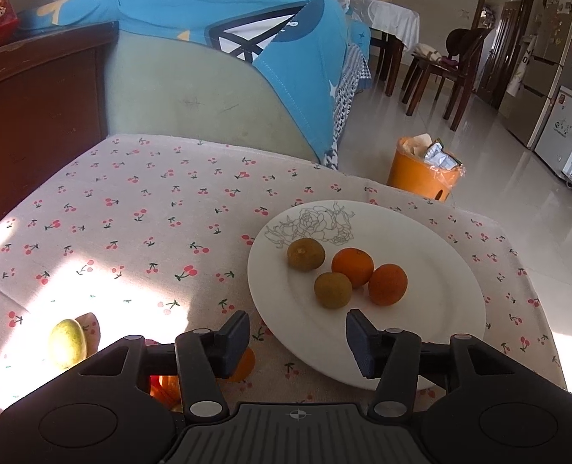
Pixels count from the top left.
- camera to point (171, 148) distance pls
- 39.0 cm.
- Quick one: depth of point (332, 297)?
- About 21.8 cm.
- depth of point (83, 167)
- That's 32.7 cm.
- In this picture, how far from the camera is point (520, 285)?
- Roughly 28.2 cm from the viewpoint.
